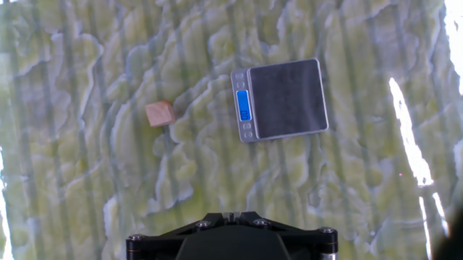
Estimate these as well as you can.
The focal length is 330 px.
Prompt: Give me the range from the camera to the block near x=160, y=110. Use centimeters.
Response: The block near x=160, y=110 appears at a camera distance of 44.5 centimeters.

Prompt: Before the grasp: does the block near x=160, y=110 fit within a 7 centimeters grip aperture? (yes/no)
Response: Yes.

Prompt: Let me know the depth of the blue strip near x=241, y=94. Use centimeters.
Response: From where the picture was taken, the blue strip near x=241, y=94 is about 46.7 centimeters away.

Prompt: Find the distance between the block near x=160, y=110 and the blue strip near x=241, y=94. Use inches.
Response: As the crow flies, the block near x=160, y=110 to the blue strip near x=241, y=94 is 4.6 inches.

